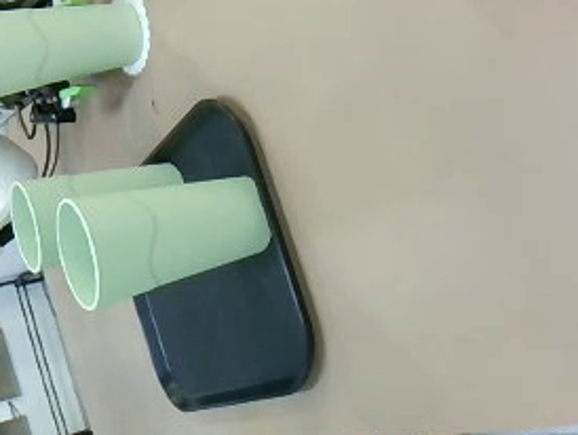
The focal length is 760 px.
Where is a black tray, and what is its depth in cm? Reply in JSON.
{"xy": [228, 328], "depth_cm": 73.2}
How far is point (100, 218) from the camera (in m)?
0.541
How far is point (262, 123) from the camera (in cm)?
59.2
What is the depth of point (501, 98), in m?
0.385
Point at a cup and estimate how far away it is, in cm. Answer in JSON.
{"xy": [125, 243], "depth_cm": 54.6}
